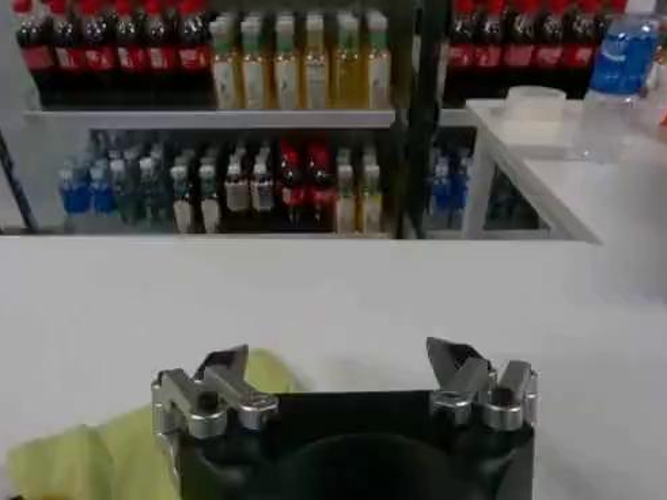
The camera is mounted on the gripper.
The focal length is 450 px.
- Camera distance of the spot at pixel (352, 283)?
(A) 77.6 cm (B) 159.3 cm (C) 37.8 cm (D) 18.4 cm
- C
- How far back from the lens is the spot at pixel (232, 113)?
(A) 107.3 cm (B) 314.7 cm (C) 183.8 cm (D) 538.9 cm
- A
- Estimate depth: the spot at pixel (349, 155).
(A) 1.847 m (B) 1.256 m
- B
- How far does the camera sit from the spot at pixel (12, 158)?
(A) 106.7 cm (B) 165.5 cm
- A
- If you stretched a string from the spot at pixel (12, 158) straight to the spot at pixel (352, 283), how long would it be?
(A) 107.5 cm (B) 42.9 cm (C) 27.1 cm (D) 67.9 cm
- A
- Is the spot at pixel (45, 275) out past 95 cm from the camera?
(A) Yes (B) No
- B
